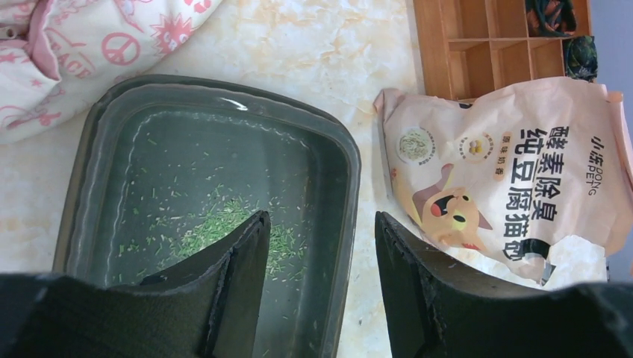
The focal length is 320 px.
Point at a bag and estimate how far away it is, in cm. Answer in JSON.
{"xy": [510, 174], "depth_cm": 33.5}
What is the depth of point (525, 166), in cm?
32.9
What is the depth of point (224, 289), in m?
0.082
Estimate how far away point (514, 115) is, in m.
0.338
